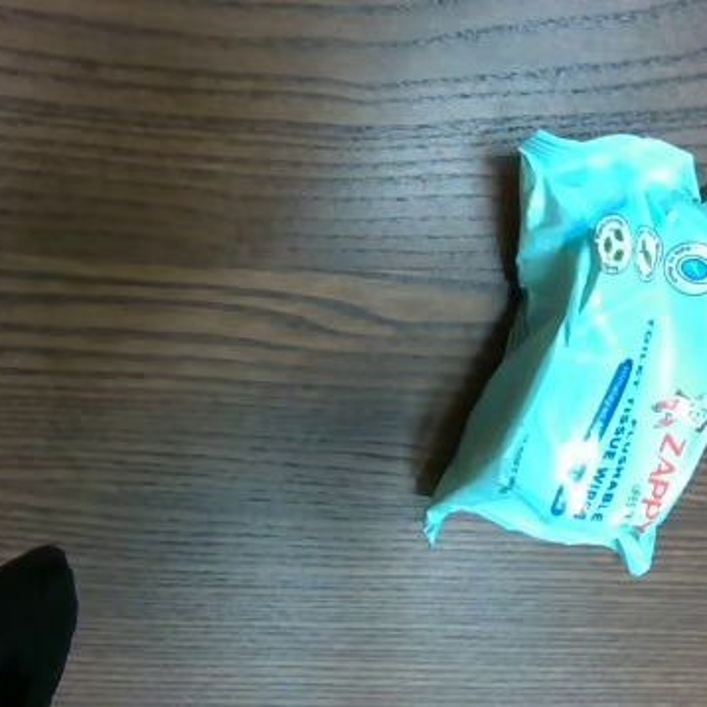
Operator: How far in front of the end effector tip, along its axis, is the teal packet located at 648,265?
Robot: Around 8.3 centimeters to go.
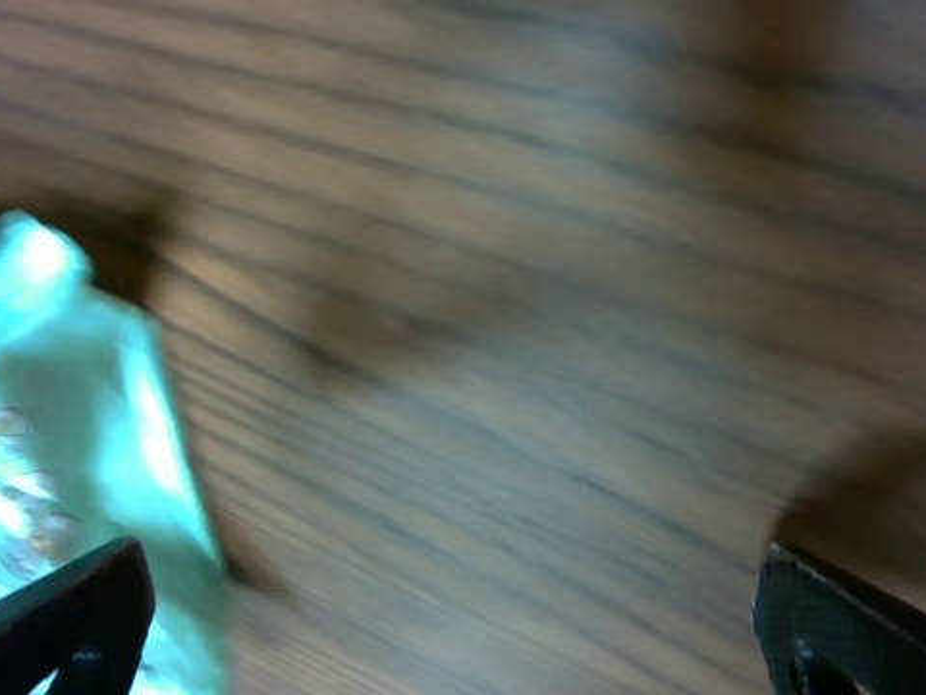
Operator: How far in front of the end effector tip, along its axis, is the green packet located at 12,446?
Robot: Around 2.1 centimeters to go.
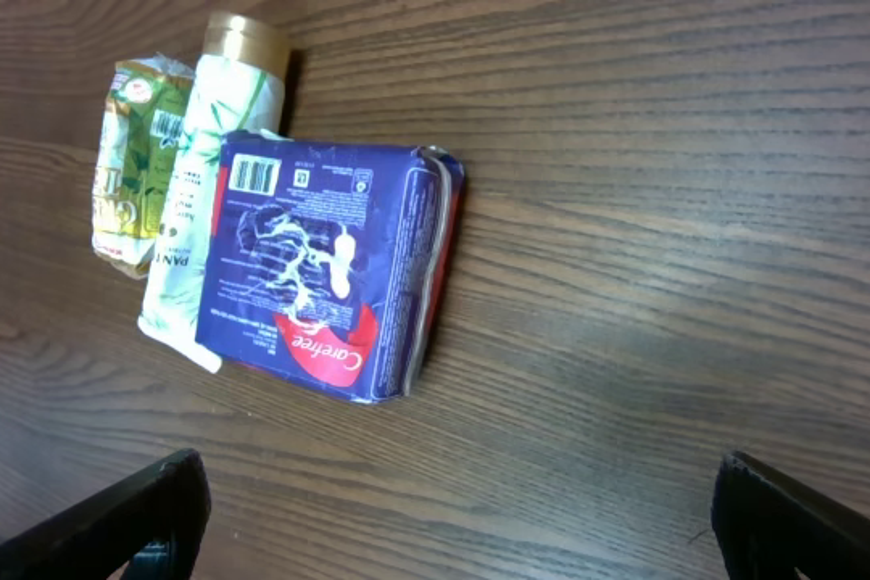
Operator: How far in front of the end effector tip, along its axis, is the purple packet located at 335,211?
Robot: Around 16.7 centimeters to go.
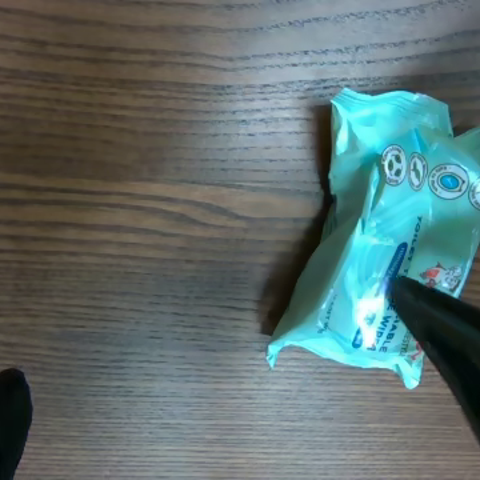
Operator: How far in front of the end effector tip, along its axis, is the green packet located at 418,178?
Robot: Around 8.4 centimeters to go.
